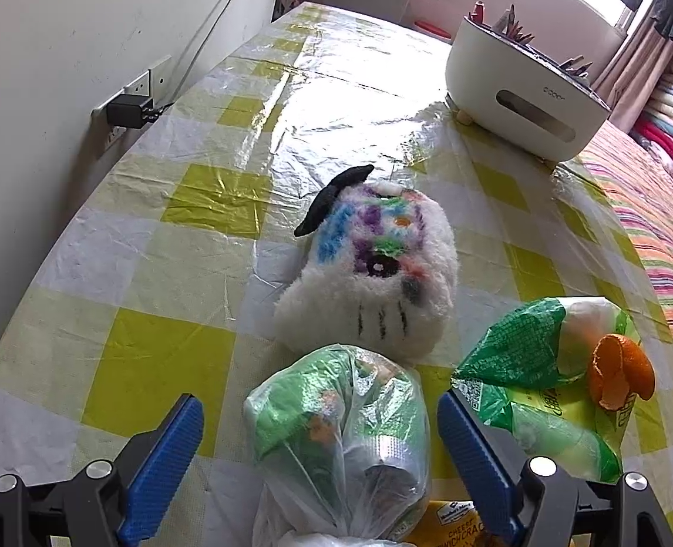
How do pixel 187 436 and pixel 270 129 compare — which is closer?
pixel 187 436

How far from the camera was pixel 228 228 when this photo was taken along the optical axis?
0.187m

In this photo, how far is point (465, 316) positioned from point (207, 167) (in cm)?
18.2

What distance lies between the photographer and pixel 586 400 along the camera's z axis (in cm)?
15.8

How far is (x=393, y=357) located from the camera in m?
0.134

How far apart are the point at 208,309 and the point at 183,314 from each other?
12 millimetres

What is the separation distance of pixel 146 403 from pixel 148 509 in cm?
6.6

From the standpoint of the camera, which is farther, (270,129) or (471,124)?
(471,124)

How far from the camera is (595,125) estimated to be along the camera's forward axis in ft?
1.072

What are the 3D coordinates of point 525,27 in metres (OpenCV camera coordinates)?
(1.341, -1.753, 1.845)

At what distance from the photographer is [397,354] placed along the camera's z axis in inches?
5.25

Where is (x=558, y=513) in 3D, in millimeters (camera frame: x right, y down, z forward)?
(47, 48, 51)

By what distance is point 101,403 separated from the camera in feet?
0.376

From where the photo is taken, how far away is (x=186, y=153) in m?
0.218

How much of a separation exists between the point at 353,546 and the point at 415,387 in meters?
0.058

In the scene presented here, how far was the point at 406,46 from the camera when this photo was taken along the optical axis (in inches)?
22.51

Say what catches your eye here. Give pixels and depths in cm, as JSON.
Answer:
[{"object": "yellow cracker wrapper", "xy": [456, 540], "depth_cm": 8.5}, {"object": "green bag", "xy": [532, 363], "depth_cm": 16.5}, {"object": "checked tablecloth", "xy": [157, 370], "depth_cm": 13.1}, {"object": "plush toy", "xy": [373, 276], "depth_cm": 13.2}, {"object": "orange peel", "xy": [621, 370], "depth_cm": 13.6}, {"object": "white desk organiser", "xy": [521, 94], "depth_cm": 32.4}]

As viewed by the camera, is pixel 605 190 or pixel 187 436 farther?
pixel 605 190
